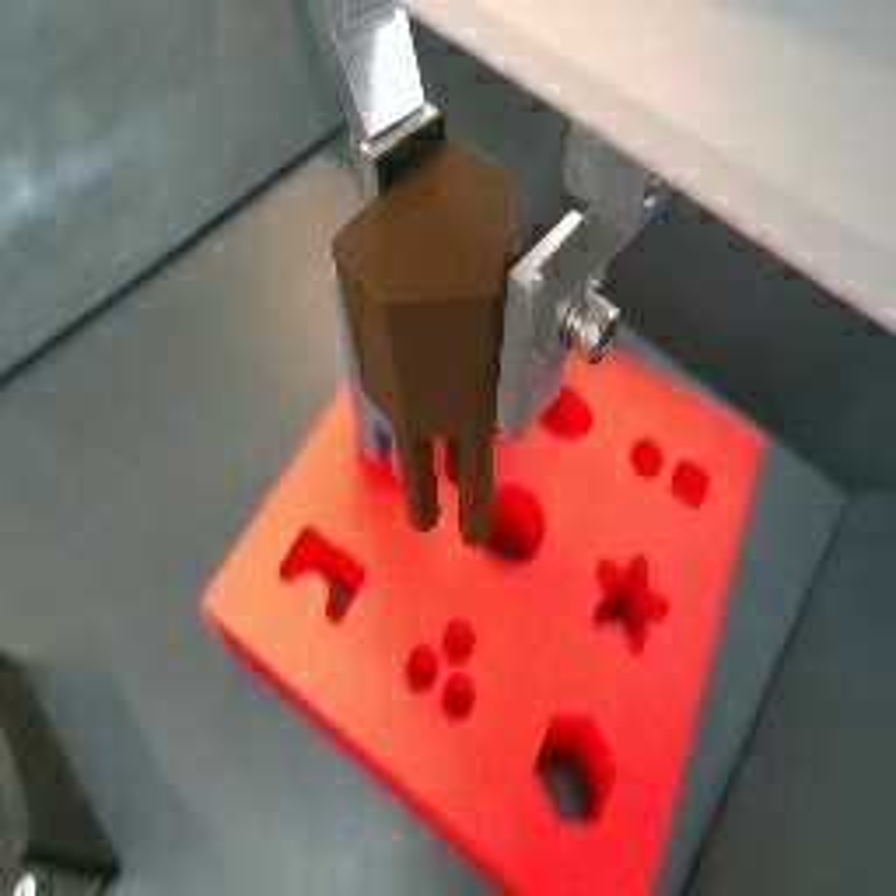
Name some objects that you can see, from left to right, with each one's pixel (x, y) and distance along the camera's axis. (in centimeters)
black plastic part: [47, 820]; 23.5 cm
red board with holes: [533, 694]; 25.7 cm

